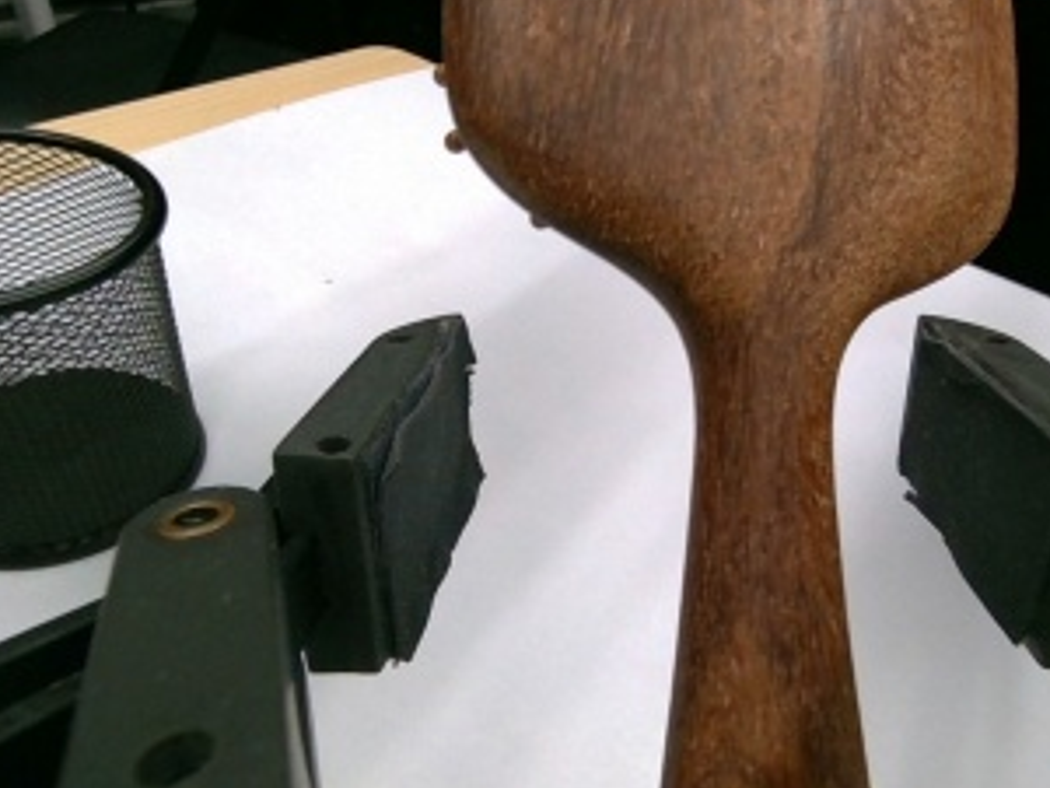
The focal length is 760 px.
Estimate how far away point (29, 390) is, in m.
0.19
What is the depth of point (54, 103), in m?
0.83
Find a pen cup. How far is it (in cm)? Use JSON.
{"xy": [50, 432], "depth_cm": 20.1}
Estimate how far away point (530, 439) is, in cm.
30.5
